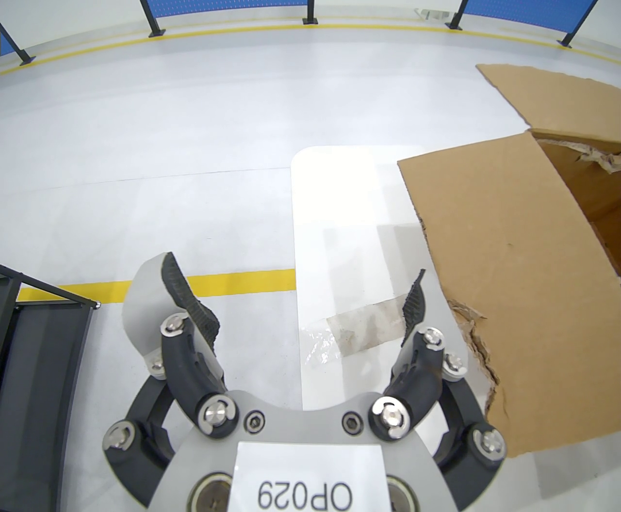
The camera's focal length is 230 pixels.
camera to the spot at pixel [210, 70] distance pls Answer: 168 cm
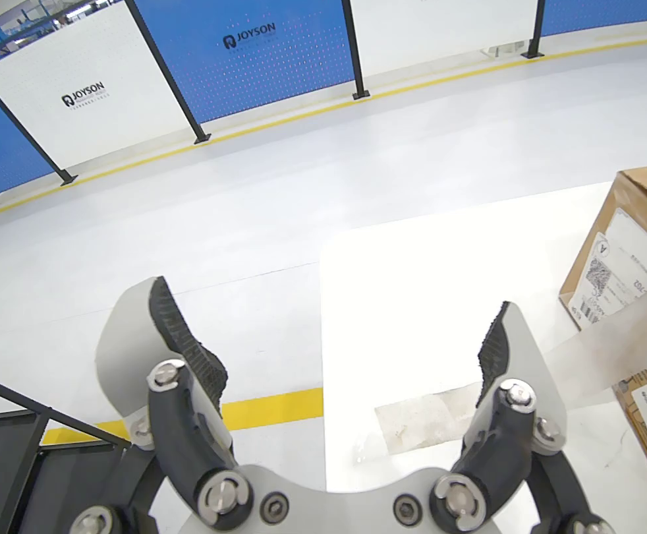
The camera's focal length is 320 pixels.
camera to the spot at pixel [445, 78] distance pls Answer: 265 cm
